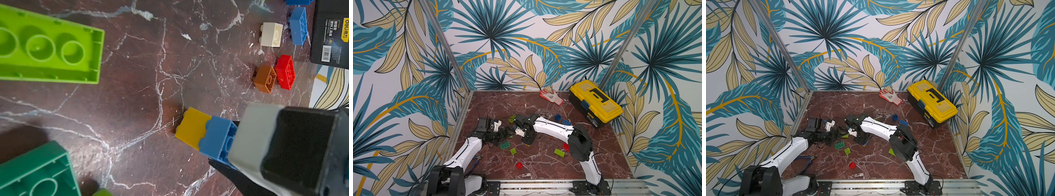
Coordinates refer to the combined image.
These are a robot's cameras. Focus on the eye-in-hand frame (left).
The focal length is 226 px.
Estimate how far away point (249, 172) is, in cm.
9.7
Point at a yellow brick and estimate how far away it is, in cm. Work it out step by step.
Location: (191, 127)
Endpoints: (185, 143), (200, 111)
Size in pixels = sqrt((200 - 185)**2 + (143 - 111)**2) = 35 px
Physical size ~ 3.2 cm
Depth = focal length * physical size / size in pixels = 226 * 3.2 / 35 = 20.7 cm
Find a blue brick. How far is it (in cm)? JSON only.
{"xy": [219, 139], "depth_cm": 18.5}
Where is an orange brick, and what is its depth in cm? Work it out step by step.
Location: (265, 78)
Endpoints: (259, 90), (270, 63)
Size in pixels = sqrt((270 - 259)**2 + (90 - 63)**2) = 29 px
Physical size ~ 4.2 cm
Depth = focal length * physical size / size in pixels = 226 * 4.2 / 29 = 32.7 cm
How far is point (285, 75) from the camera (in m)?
0.415
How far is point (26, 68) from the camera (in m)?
0.116
